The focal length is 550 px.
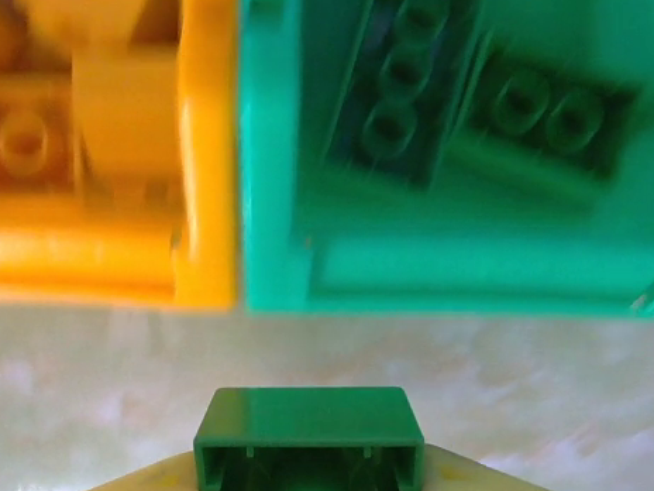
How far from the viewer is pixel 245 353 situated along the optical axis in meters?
0.172

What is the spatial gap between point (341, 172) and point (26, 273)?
8.5 centimetres

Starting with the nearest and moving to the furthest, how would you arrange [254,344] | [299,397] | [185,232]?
[299,397]
[185,232]
[254,344]

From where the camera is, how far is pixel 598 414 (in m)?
0.181

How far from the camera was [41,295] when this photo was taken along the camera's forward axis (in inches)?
5.29

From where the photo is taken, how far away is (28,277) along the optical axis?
0.132 m

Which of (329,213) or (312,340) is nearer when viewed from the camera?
(329,213)

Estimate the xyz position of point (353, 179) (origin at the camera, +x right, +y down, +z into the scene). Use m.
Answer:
(0.007, -0.018, 0.150)

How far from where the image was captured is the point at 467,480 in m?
0.076

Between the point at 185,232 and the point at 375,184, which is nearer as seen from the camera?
the point at 185,232

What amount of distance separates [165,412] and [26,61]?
111 millimetres

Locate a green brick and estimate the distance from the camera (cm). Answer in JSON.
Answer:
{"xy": [309, 487], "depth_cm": 8.0}

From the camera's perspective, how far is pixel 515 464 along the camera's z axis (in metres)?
0.178

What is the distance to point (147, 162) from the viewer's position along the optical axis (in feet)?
0.475

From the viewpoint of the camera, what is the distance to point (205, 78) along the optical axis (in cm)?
9.5

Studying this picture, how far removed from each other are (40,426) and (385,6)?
0.163m

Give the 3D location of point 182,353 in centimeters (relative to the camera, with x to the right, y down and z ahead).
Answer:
(-4.6, 3.4, 17.0)

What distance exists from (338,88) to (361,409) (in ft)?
0.309
